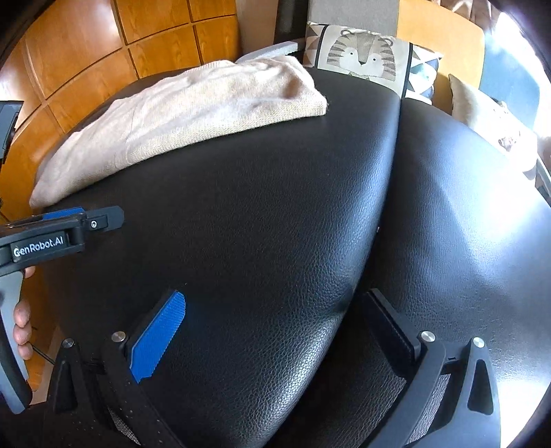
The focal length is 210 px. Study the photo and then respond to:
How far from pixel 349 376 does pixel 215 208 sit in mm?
143

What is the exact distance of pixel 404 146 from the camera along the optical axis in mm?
194

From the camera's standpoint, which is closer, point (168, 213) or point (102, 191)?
point (168, 213)

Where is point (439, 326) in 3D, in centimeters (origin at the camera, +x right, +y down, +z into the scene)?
(10.8, 6.2, 9.6)

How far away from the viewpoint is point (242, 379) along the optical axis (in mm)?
92

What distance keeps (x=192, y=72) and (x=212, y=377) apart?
16.27 inches

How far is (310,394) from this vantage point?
95 millimetres

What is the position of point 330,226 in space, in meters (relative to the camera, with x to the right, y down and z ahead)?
(0.038, -0.003, 0.137)

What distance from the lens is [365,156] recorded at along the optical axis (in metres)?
0.172

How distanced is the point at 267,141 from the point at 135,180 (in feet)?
0.463

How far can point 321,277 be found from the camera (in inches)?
4.76

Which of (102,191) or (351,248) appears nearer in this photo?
(351,248)

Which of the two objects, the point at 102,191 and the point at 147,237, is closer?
the point at 147,237

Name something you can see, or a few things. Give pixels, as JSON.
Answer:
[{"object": "grey handle", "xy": [8, 331]}]

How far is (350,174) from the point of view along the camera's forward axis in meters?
0.161

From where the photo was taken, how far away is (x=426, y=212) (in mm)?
139

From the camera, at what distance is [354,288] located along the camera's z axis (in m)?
0.122

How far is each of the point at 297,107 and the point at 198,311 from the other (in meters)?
0.215
